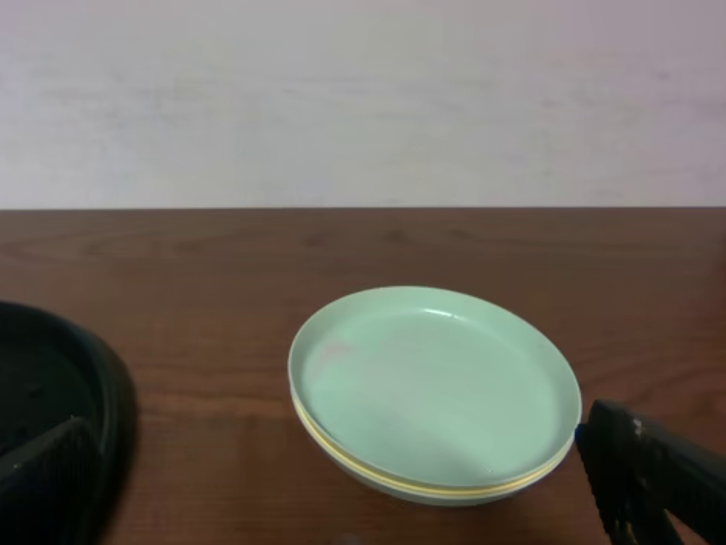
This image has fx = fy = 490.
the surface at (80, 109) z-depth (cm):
52.5
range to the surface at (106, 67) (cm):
50.7
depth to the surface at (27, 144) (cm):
53.8
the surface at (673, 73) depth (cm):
57.8
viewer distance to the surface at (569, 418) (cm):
30.3
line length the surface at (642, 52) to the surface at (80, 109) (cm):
62.9
